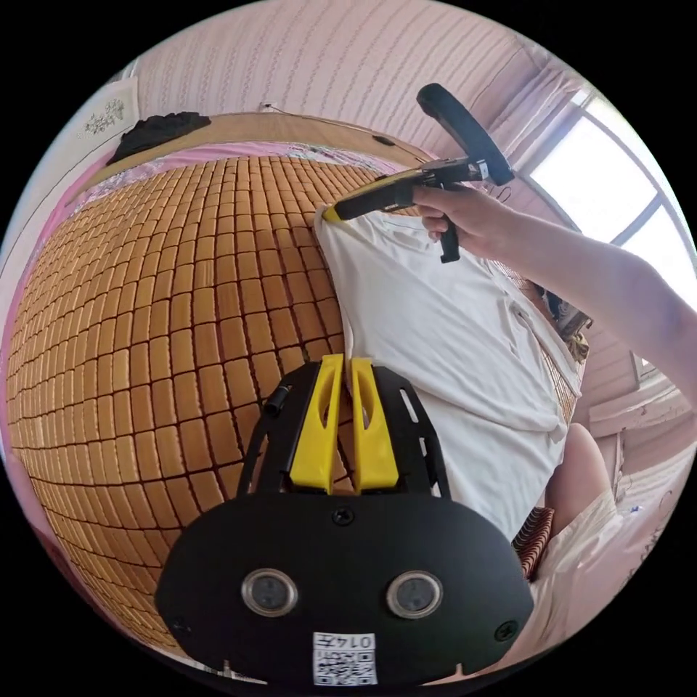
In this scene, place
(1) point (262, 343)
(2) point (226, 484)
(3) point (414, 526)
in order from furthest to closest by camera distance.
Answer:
(1) point (262, 343)
(2) point (226, 484)
(3) point (414, 526)

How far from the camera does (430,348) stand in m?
0.22

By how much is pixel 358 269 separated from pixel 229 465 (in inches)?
8.86

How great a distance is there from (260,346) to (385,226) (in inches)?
9.91

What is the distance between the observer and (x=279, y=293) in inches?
7.22

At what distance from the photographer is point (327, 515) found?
4.5cm

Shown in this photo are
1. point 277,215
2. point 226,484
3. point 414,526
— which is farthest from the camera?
point 277,215

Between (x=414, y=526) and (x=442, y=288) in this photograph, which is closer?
(x=414, y=526)

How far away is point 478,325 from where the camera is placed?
276 millimetres

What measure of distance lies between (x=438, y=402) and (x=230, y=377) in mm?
197

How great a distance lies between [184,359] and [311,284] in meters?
0.14

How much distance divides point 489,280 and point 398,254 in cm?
24.8

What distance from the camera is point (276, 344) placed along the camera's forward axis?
165 millimetres

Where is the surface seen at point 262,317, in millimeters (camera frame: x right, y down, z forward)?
(-80, -34, 169)

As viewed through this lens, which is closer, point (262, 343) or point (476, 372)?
point (262, 343)

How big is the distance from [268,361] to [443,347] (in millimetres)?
190

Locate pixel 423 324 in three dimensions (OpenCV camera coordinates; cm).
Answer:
(8.2, -3.7, 22.8)

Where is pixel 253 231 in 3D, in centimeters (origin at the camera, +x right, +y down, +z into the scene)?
(-12.0, -14.8, 20.2)

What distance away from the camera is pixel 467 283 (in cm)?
31.5

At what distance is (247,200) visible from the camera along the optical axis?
0.22m

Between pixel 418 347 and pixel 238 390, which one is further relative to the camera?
pixel 418 347

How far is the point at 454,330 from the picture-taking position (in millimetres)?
249

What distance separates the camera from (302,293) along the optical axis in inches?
7.56
